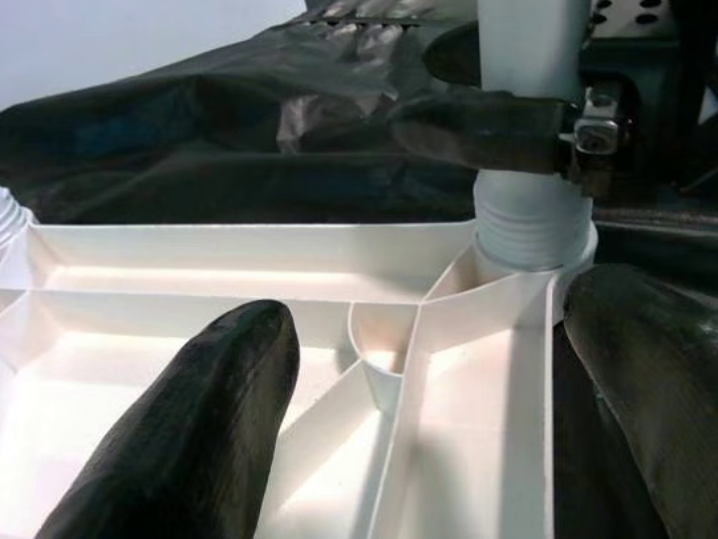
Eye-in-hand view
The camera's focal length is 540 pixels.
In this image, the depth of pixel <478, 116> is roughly 6.8 in.
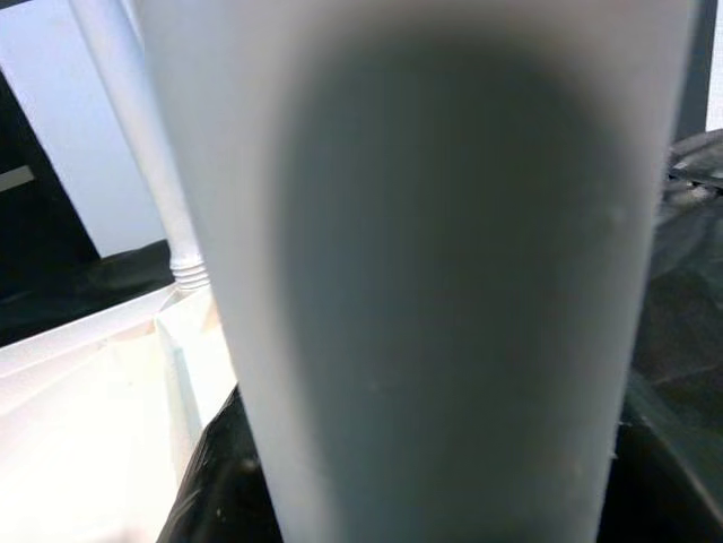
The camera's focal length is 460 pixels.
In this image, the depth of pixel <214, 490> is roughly 2.4 in.
